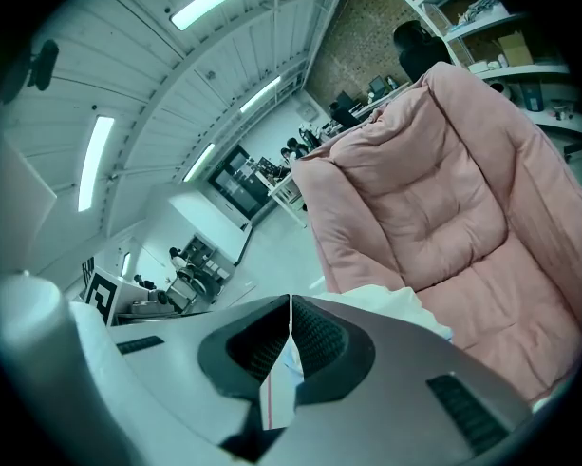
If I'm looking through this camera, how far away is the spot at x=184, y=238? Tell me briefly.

I'd say 9.9 feet.

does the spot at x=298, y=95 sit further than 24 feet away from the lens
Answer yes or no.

no

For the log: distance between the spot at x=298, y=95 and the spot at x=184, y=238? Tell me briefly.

17.2 feet

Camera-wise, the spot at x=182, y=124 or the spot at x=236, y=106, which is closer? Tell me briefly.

The spot at x=182, y=124 is closer.

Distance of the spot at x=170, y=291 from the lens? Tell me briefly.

9.4 feet, roughly.

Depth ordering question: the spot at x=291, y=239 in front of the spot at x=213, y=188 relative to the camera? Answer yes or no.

yes

